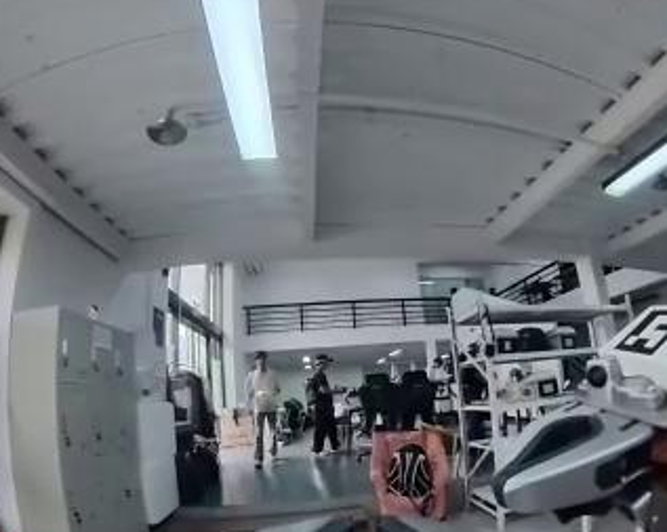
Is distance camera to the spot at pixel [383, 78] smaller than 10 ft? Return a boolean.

True

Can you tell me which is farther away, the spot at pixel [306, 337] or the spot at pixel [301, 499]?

spot at pixel [306, 337]

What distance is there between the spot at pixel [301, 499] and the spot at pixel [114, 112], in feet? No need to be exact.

11

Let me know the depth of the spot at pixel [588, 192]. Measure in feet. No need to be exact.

9

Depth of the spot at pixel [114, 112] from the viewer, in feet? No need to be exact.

6

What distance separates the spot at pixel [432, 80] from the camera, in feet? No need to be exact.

6

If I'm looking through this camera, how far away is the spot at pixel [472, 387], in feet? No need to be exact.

9

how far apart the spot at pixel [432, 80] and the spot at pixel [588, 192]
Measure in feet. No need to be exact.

7

